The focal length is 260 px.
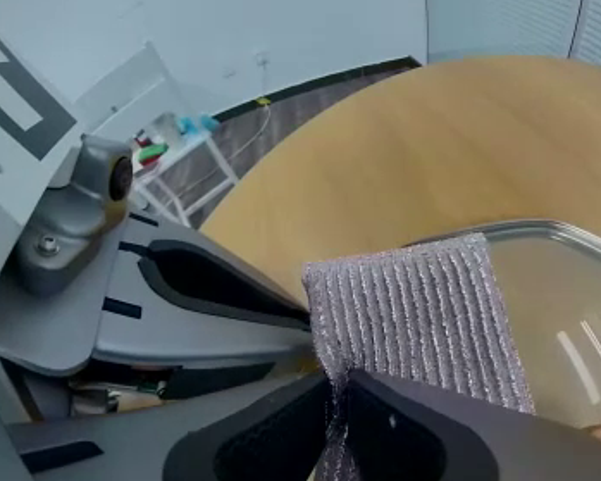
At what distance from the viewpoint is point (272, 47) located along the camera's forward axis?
156.7 cm

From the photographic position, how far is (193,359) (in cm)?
7.8

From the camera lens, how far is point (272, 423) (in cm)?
7.0

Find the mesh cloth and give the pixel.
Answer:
[422,316]

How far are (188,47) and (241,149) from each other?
828 mm

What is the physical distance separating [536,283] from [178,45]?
2165 millimetres

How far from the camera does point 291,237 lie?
199mm

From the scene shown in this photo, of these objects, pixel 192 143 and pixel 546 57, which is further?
pixel 192 143

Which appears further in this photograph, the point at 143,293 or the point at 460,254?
the point at 460,254

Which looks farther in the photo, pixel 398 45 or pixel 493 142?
pixel 398 45

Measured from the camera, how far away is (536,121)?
18.6cm

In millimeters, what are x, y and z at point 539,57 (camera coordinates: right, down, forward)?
(353, -286, 251)

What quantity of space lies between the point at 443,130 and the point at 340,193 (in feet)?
0.40

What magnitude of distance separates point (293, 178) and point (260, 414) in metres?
0.20

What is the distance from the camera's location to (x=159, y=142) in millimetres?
1069

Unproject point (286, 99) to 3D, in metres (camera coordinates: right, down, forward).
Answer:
(-0.124, -1.080, 1.873)

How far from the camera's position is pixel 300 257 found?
186 millimetres

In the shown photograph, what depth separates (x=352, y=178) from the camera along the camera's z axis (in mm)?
213
